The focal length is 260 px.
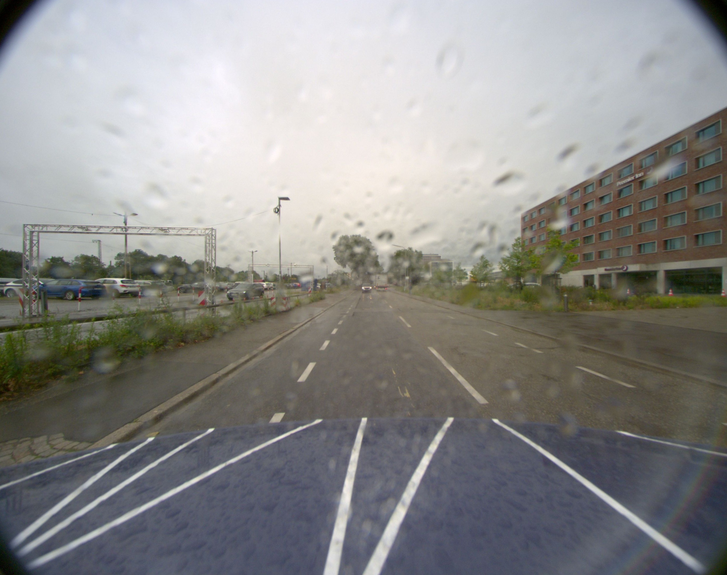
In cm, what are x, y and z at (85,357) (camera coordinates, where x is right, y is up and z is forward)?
(-494, -118, 451)

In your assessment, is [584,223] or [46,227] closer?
[46,227]

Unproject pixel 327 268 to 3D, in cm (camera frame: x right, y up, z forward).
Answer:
(-631, 369, 4344)

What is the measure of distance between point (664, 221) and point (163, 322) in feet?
173

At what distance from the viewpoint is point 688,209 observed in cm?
3067

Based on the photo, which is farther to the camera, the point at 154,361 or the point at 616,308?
the point at 616,308

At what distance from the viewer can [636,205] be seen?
36.9 m

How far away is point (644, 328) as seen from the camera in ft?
27.9

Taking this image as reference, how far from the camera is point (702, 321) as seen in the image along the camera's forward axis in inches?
364

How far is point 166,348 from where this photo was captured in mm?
5914

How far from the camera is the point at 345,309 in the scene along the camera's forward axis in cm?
1703

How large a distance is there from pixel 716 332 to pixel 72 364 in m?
16.0

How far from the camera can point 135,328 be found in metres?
5.54

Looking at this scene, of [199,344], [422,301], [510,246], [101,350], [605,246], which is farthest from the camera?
[605,246]

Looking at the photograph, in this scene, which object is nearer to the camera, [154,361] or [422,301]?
[154,361]

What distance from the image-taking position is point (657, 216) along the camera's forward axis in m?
34.1

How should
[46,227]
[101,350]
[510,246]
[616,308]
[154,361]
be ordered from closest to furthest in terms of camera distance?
[101,350], [154,361], [46,227], [616,308], [510,246]

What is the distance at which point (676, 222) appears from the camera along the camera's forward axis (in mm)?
32054

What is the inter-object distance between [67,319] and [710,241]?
5451 centimetres

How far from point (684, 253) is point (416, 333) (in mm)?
44295

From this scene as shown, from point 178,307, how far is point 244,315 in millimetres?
8471

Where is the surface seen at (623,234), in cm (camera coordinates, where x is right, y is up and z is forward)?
(3944, 848, 3895)

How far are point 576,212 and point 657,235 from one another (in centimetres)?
1581
